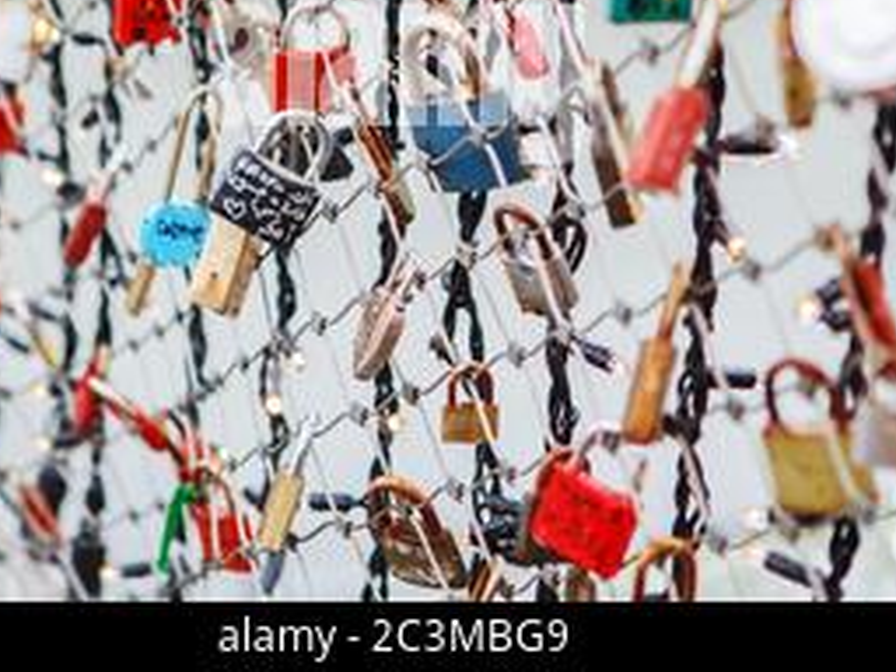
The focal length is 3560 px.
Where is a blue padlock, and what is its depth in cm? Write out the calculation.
Position in the image: (460, 113)
Endpoints: (421, 22), (491, 187)
Apparent size = sqrt((491 - 421)^2 + (187 - 22)^2) = 179 px
True size ≈ 6.9 cm
Depth = focal length * true size / apparent size = 3560 * 6.9 / 179 = 137.2 cm
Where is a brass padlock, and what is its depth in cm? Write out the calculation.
Position in the image: (656, 365)
Endpoints: (635, 442), (687, 260)
Apparent size = sqrt((687 - 635)^2 + (442 - 260)^2) = 189 px
True size ≈ 6.8 cm
Depth = focal length * true size / apparent size = 3560 * 6.8 / 189 = 128.1 cm
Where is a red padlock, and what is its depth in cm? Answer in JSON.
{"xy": [680, 110], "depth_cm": 124.1}
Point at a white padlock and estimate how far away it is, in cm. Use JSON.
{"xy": [1, 19], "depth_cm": 173.4}
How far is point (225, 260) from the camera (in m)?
1.47
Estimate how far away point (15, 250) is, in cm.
192.7
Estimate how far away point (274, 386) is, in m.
1.59
